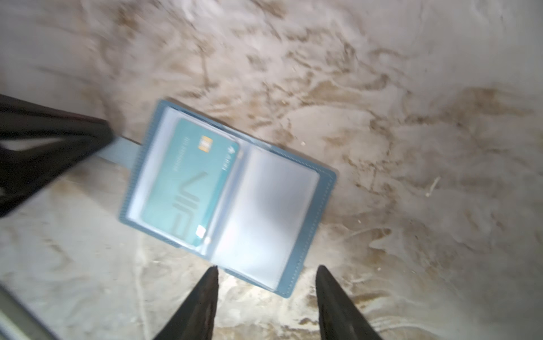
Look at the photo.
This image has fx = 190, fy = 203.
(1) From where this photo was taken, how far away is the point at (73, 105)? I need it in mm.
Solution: About 168 mm.
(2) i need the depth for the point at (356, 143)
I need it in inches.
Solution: Its depth is about 6.2 in.
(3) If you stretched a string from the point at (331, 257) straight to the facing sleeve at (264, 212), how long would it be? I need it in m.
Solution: It's about 0.067 m.
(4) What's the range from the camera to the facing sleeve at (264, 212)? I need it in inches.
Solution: Roughly 6.0 in.
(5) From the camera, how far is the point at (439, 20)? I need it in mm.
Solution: I'd estimate 152 mm.
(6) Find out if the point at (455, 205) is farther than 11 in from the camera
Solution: no
